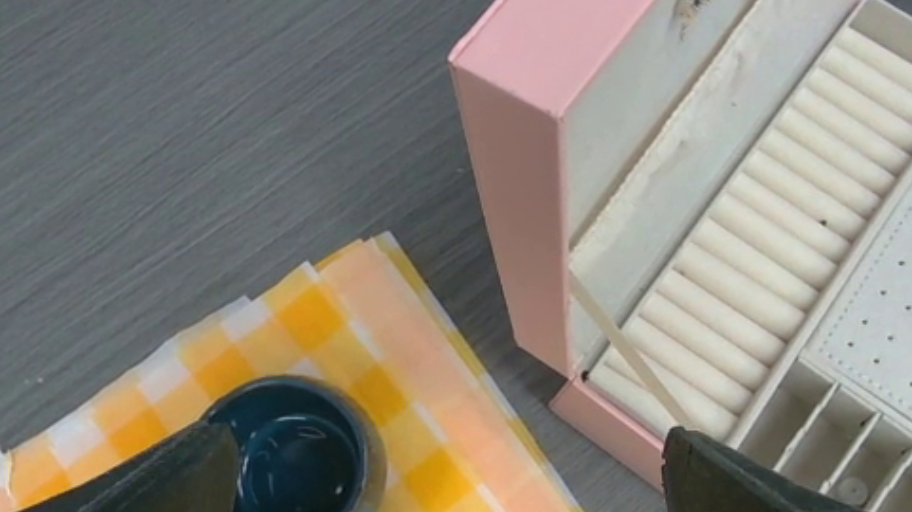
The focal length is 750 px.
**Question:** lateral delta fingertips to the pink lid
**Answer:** right 27 mm

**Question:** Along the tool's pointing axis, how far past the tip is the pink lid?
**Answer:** 62 mm

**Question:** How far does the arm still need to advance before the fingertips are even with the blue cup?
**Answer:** 106 mm

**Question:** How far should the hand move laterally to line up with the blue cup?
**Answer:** left 68 mm

